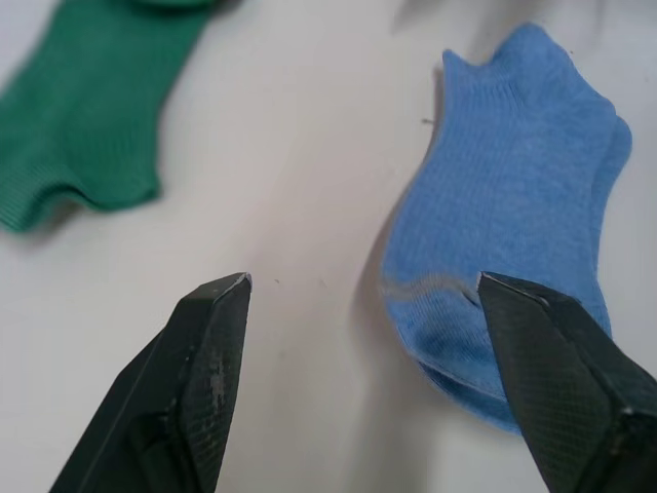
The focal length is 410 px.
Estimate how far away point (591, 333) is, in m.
0.068
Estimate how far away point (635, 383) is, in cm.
5.9
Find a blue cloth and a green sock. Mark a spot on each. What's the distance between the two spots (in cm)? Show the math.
Blue cloth: pixel (509, 190), depth ≈ 18.7 cm
Green sock: pixel (80, 108), depth ≈ 19.7 cm
Difference across the image ≈ 21.0 cm
Depth difference = 19.7 − 18.7 = 1.0 cm
Straight-line distance = √(difference across the image² + depth difference²) = √(21.0² + 1.0²) = 21.0 cm
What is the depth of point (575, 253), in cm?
17.2
